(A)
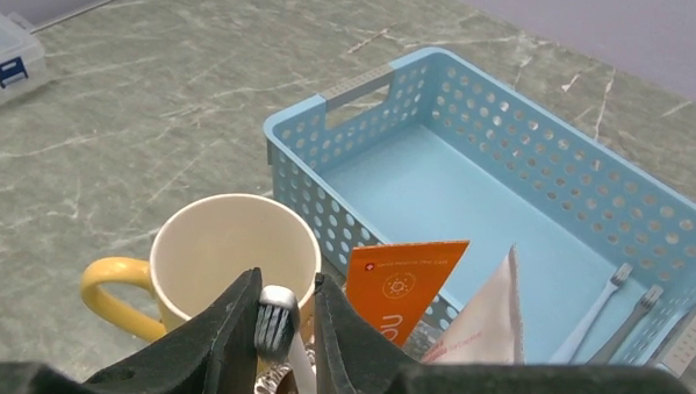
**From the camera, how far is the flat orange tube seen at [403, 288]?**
about 20.5 centimetres

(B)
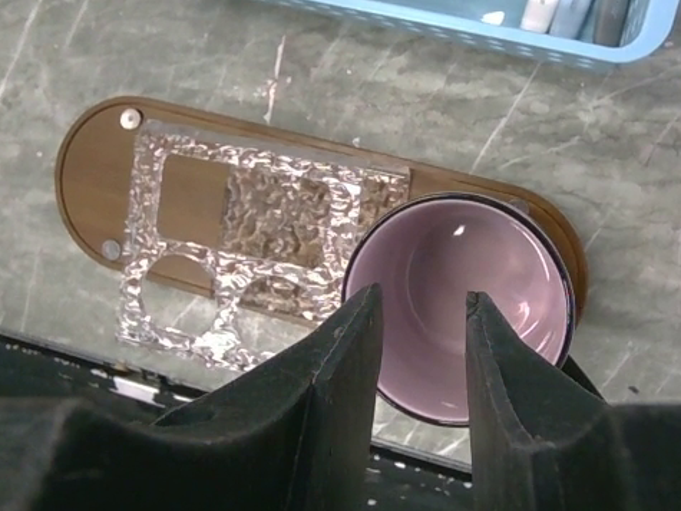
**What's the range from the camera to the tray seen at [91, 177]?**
about 38.4 centimetres

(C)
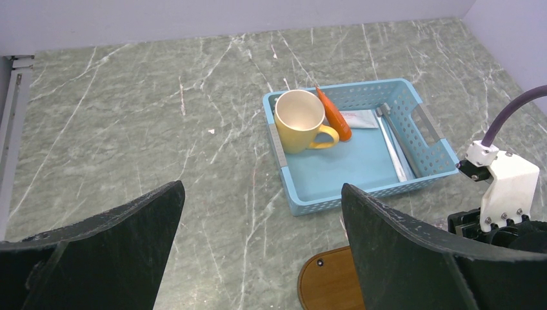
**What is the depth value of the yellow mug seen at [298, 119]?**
about 46.3 centimetres

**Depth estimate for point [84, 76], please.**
about 55.8 centimetres

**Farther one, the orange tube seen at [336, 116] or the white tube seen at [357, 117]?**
the white tube

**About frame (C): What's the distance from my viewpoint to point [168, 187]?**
about 13.1 centimetres

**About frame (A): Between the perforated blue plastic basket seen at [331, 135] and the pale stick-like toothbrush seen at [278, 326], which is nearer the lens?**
the pale stick-like toothbrush

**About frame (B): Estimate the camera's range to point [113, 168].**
about 37.8 centimetres

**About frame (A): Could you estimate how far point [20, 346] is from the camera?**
about 31.3 centimetres

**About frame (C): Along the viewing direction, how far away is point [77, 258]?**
about 7.0 centimetres

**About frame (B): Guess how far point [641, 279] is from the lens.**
about 31.2 centimetres

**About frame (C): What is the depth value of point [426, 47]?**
about 73.6 centimetres

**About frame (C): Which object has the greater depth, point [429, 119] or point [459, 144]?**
point [459, 144]

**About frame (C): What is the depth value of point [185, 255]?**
about 41.8 centimetres

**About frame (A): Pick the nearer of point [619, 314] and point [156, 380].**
point [156, 380]

